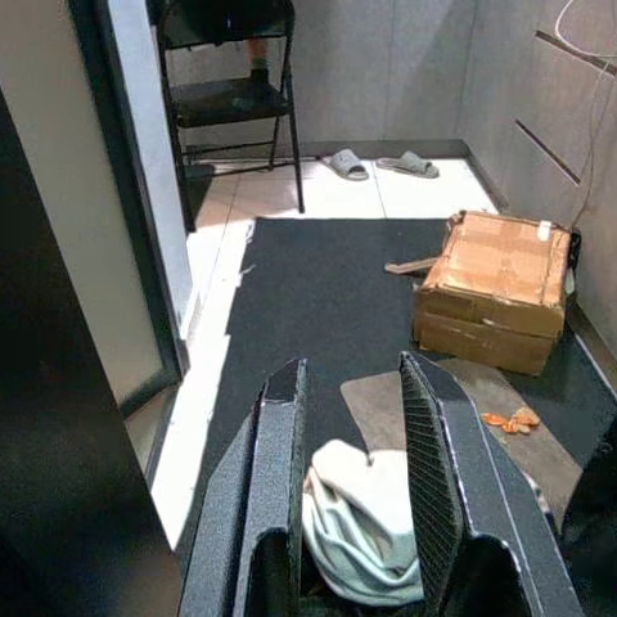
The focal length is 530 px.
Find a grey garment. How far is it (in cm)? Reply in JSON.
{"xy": [361, 527], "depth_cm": 36.1}
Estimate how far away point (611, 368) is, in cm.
111.1
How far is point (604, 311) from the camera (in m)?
1.129
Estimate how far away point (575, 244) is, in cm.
121.7
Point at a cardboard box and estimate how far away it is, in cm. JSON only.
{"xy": [495, 289], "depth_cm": 109.4}
